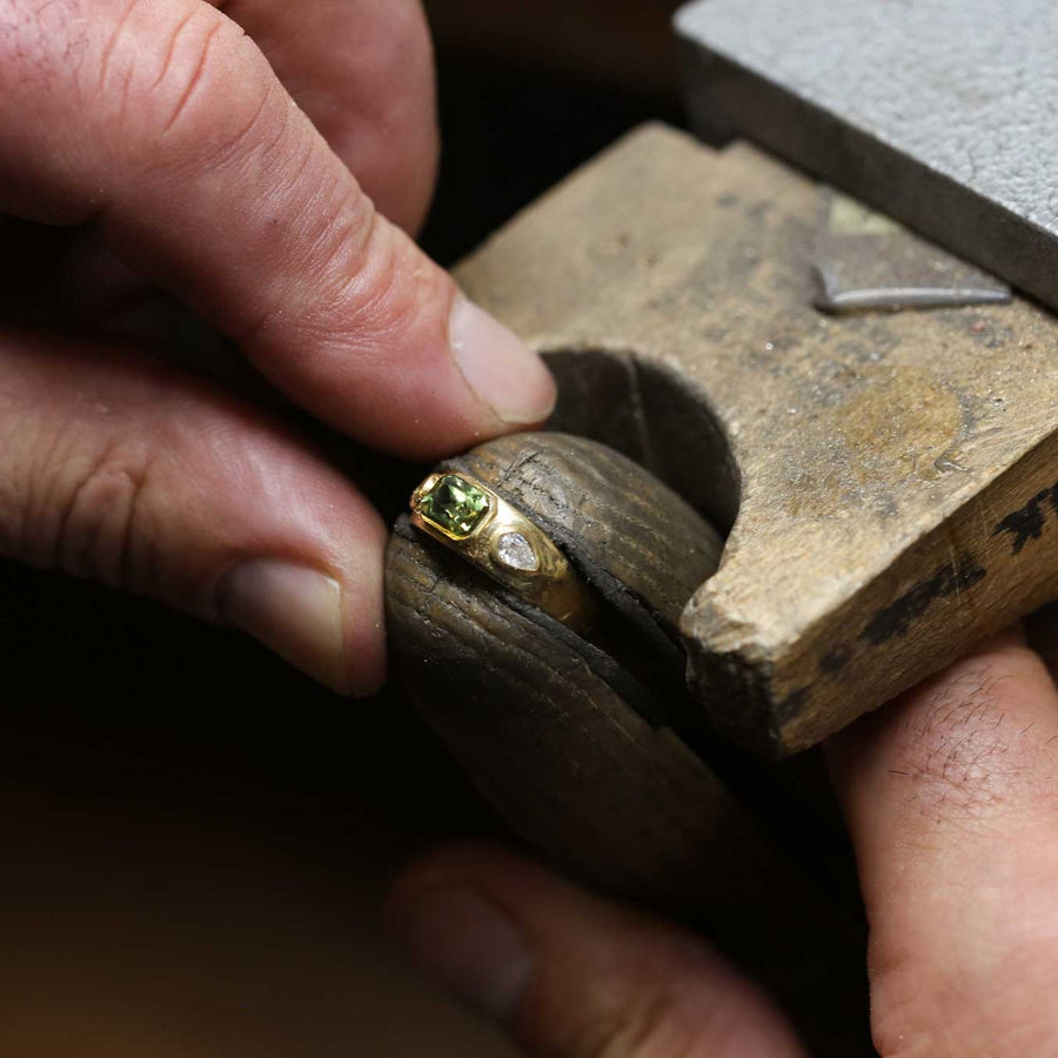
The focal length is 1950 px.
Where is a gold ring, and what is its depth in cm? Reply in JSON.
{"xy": [501, 546], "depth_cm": 17.1}
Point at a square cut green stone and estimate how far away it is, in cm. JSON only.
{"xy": [454, 506], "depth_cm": 17.3}
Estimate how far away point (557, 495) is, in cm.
17.6
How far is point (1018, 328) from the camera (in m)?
0.182
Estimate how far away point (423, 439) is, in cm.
18.9
